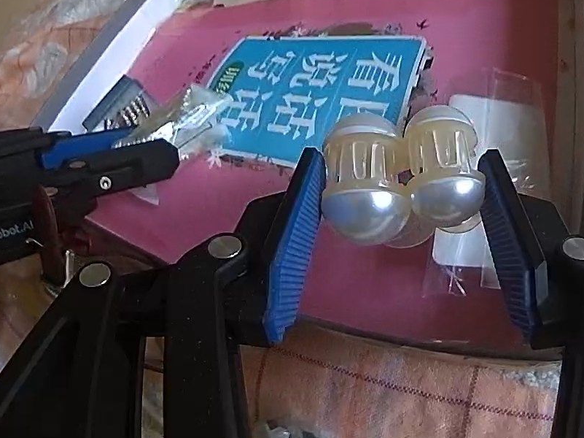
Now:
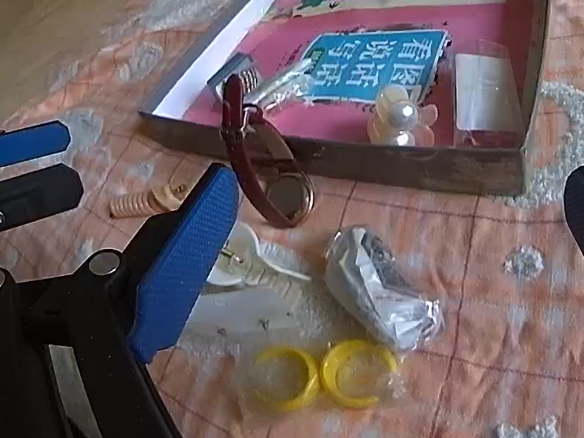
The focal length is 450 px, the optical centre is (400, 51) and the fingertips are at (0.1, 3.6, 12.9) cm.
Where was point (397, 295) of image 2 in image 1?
out of view
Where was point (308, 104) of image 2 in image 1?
[214, 162]
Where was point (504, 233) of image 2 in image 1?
[518, 436]
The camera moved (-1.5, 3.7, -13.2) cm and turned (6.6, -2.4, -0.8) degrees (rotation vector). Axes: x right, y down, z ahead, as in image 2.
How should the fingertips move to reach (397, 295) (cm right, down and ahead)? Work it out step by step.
Same point in image 1: out of view, so can't triangulate
Estimated depth ≈ 18.6 cm
Right of the camera ≈ -0.2 cm
Down from the camera ≈ 11.3 cm
Offset = (right, down, depth) − fingertips = (-0.2, 11.3, 18.6) − (0.1, 3.6, 12.9) = (-0.3, 7.7, 5.7) cm
Between the fingers? no
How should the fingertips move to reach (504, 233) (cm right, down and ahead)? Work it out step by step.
Same point in image 1: (518, 436)
Lens distortion: too large to triangulate
Estimated depth ≈ 21.3 cm
Right of the camera ≈ 5.4 cm
Down from the camera ≈ 9.4 cm
Offset = (right, down, depth) − fingertips = (5.4, 9.4, 21.3) − (0.1, 3.6, 12.9) = (5.3, 5.8, 8.4) cm
Between the fingers? no
